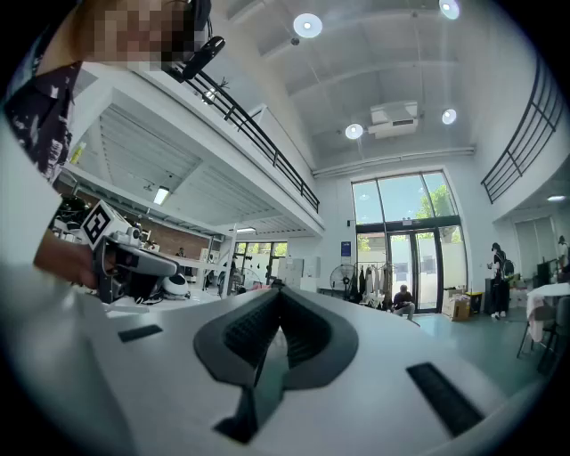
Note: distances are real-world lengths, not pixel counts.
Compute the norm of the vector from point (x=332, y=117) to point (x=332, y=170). About 1.9 meters.
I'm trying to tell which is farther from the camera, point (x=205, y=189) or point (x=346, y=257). The farther one is point (x=346, y=257).
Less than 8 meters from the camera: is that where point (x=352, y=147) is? yes
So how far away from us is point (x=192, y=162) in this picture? 1.8 meters.
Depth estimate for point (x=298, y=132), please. Roughly 3.9 meters from the viewpoint.
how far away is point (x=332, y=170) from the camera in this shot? Estimated at 4.6 meters.
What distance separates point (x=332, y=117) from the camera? 3.5 meters.
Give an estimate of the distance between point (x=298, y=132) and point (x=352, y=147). My estimate is 2.2 meters.
